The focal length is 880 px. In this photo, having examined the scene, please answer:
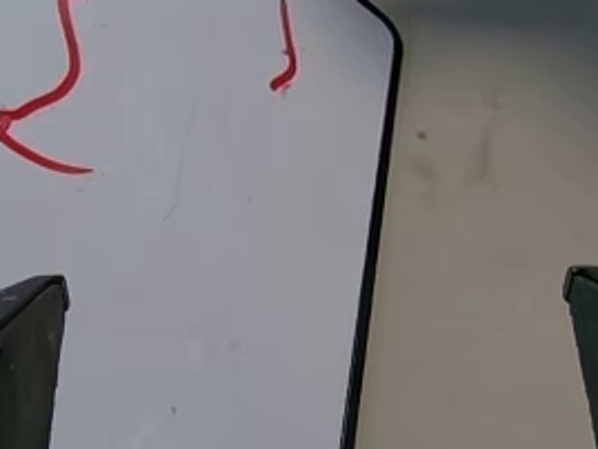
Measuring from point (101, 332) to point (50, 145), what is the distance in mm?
29

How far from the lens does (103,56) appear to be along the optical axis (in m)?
0.14

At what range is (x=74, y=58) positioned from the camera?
0.459 feet

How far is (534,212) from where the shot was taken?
0.19 meters

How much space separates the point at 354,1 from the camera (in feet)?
0.74

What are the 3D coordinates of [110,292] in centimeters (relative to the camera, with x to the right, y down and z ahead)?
(-2.7, 1.0, 12.2)

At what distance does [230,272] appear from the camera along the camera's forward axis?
142 mm

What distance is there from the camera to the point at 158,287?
129mm

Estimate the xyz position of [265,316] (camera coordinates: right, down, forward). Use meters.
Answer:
(-0.006, 0.015, 0.143)

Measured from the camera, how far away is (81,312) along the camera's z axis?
0.12 metres

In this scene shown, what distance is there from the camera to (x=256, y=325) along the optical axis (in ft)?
0.46

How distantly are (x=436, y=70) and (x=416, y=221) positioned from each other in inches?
2.08

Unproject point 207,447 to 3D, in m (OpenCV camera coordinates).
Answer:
(-0.013, 0.031, 0.121)

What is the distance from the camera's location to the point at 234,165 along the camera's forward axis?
156 millimetres
